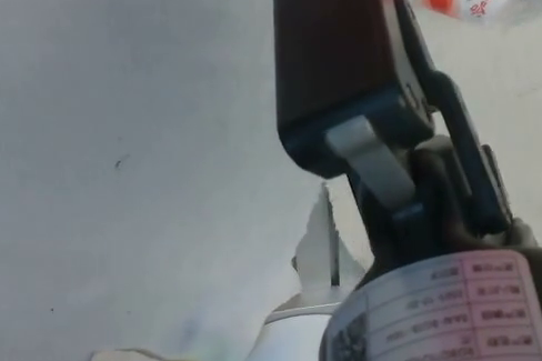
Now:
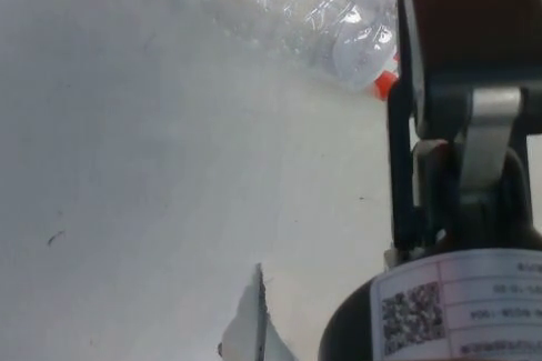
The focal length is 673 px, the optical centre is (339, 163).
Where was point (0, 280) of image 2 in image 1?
[75, 203]
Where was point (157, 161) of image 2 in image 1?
[208, 84]
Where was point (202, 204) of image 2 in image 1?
[259, 126]
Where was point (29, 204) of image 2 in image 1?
[90, 132]
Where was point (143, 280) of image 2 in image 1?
[211, 200]
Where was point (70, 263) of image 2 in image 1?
[138, 186]
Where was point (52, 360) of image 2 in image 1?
[136, 274]
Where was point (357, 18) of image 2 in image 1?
out of view
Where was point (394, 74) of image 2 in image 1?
out of view
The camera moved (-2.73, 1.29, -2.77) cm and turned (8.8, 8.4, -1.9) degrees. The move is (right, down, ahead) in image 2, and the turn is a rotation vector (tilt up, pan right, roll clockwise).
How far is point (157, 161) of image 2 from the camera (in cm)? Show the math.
In image 1: (208, 84)
Lens distortion: small
With the camera's turn undone = (208, 84) rotated by (-8.8, -8.4, 1.9) degrees = (104, 181)
Disparity in x = 104 - 157 = -53 px
Pixels from centre = 104 - 339 = -235 px
Depth = (focal length · move right - pixels from centre · move ahead) / disparity = (673 · (-2.73) - (-235) · (-2.77)) / (-53) = (-1837.29 - 650.95) / (-53) = -2488.24 / (-53) = 46.9 cm
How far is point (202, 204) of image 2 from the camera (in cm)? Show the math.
In image 1: (259, 126)
Lens distortion: small
With the camera's turn undone = (259, 126) rotated by (-8.8, -8.4, 1.9) degrees = (155, 226)
Disparity in x = 155 - 202 = -47 px
Pixels from centre = 155 - 339 = -184 px
Depth = (focal length · move right - pixels from centre · move ahead) / disparity = (673 · (-2.73) - (-184) · (-2.77)) / (-47) = (-1837.29 - 509.68) / (-47) = -2346.97 / (-47) = 49.9 cm
